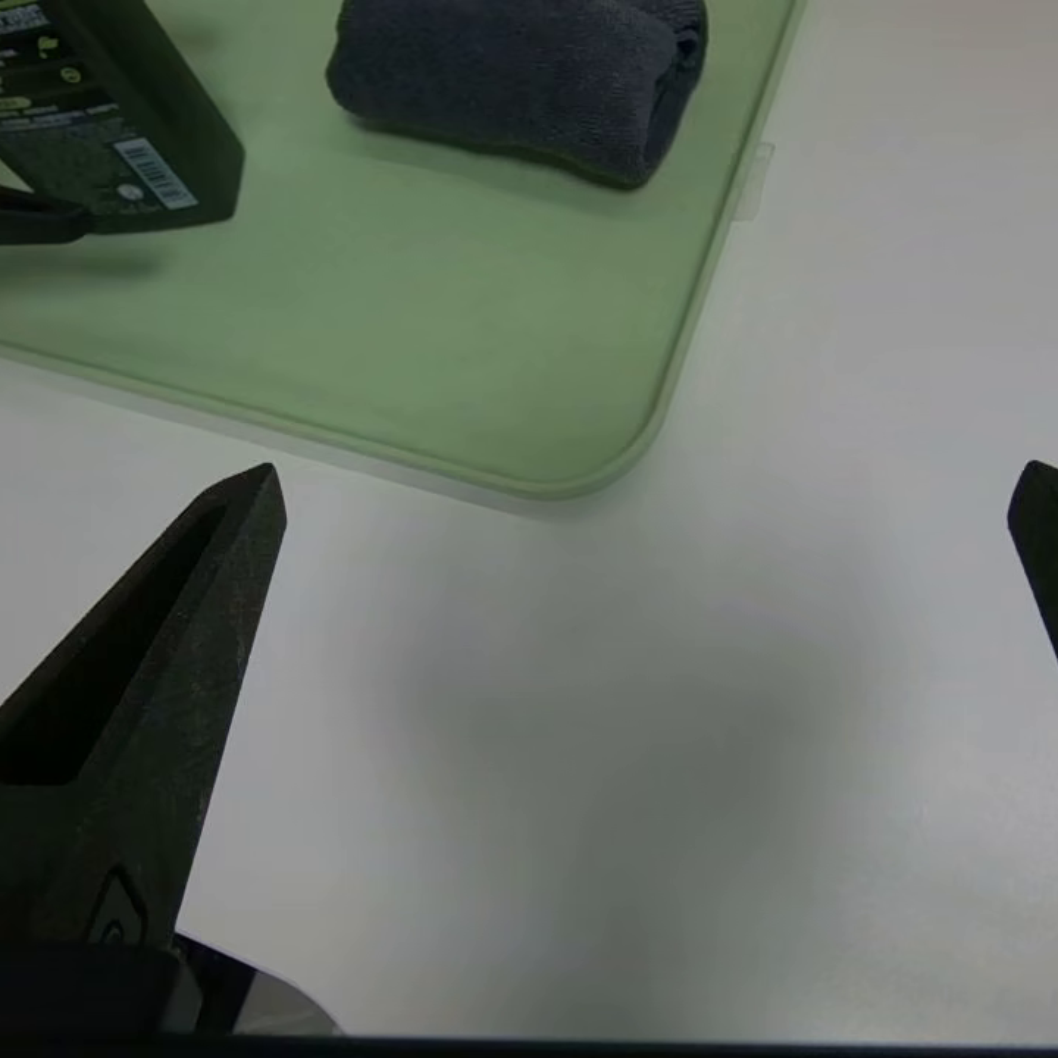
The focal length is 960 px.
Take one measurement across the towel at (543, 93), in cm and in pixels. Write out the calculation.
Actual size ≈ 11.7 cm
Edges: (332, 93), (689, 93)
Size in the image = 689 - 332 = 357 px
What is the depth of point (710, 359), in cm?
28.6
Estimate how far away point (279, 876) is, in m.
0.258
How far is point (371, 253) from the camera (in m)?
0.319
